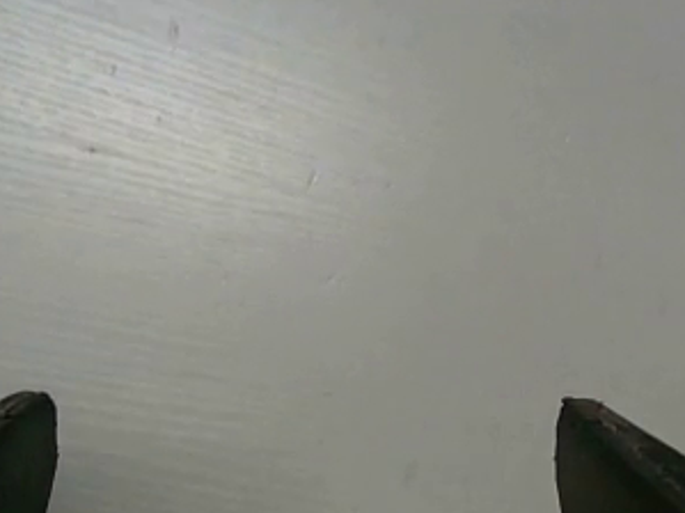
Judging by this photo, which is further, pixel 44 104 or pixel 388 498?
pixel 388 498

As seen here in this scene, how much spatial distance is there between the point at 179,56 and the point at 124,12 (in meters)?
0.023

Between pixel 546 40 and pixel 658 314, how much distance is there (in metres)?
0.131

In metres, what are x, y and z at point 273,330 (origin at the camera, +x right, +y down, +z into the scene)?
(-0.026, 0.028, 0.337)

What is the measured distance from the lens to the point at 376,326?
352mm

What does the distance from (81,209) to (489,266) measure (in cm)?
16.2

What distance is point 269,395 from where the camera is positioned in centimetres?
33.6

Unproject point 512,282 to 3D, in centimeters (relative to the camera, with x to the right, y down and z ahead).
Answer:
(7.0, 1.1, 37.4)

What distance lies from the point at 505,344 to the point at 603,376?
52 millimetres

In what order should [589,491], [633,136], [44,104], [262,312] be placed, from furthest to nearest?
[633,136] > [262,312] > [44,104] > [589,491]

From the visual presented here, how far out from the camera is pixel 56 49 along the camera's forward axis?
0.309 metres

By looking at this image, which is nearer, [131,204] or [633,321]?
[131,204]

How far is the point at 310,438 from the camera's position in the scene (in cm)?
34.2

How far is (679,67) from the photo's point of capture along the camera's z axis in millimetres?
404

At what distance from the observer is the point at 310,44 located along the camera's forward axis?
34.2 centimetres

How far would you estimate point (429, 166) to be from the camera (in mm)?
360

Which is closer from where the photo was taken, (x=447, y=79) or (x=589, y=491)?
(x=589, y=491)

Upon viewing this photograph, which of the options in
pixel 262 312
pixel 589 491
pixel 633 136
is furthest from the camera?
pixel 633 136

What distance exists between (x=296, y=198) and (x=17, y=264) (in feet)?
0.337

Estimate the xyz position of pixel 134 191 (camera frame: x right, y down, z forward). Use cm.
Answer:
(-7.3, -2.3, 31.8)

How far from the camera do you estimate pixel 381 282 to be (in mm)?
352

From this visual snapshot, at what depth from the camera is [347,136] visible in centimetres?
34.7

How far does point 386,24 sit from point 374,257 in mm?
90
